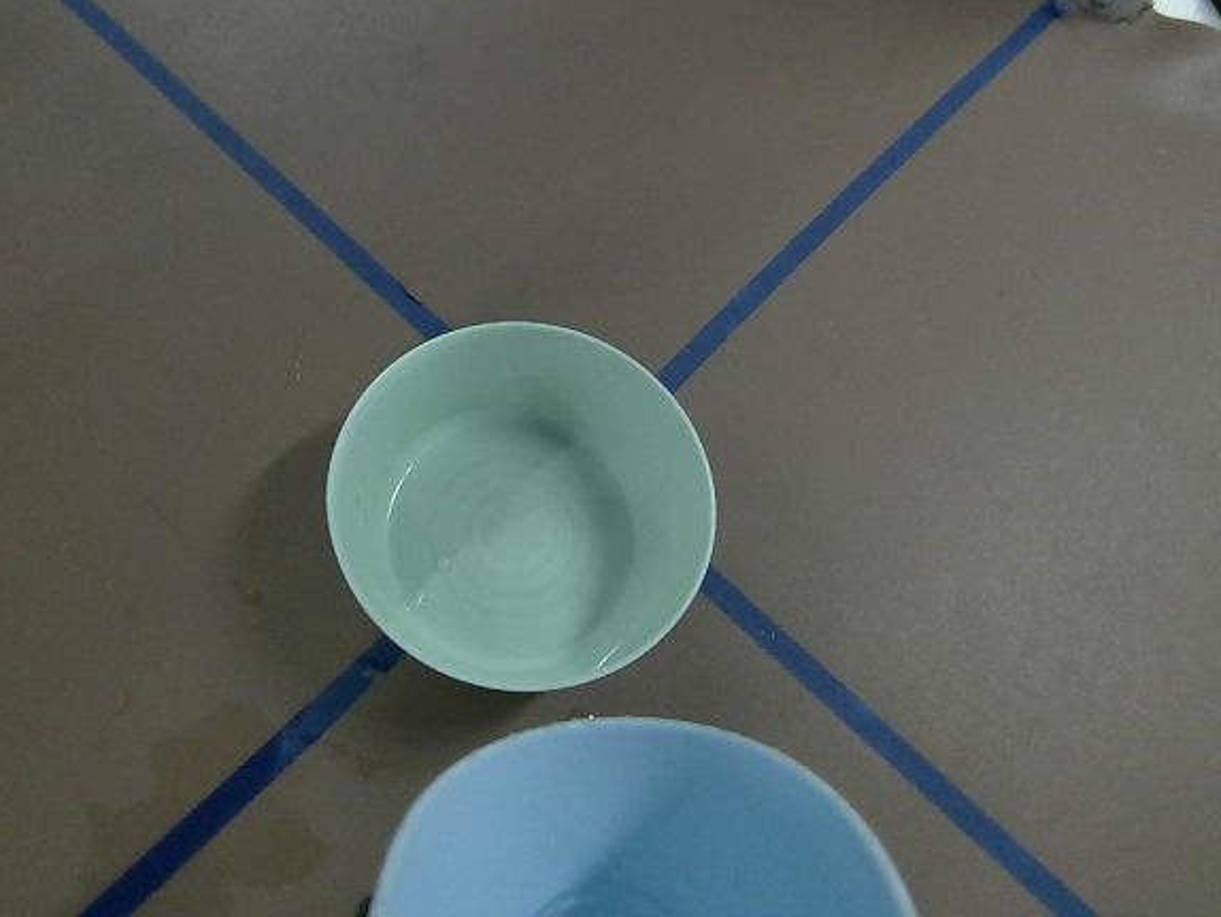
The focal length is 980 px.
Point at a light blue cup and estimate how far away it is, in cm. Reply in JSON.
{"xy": [605, 815], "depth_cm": 18.2}
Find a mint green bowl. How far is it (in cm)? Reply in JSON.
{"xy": [524, 492], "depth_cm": 34.5}
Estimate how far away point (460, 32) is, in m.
0.45
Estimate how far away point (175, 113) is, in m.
0.41
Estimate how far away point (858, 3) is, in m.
0.48
